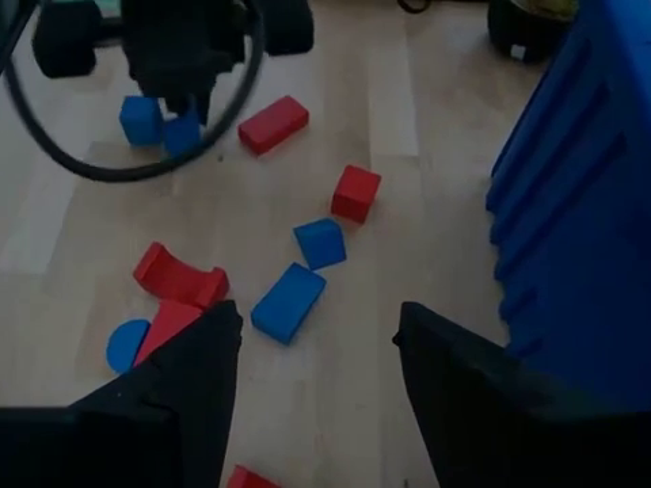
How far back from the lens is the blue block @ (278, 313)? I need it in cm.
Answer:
Close to 31.1 cm.
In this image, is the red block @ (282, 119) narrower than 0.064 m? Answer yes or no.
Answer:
yes
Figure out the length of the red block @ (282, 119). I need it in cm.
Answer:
Around 6.5 cm long.
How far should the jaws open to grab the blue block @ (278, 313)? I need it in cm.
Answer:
Best guess: 3.1 cm.
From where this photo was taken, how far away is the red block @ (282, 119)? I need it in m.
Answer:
Depth: 0.398 m.
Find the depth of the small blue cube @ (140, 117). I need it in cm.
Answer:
37.8 cm or so.
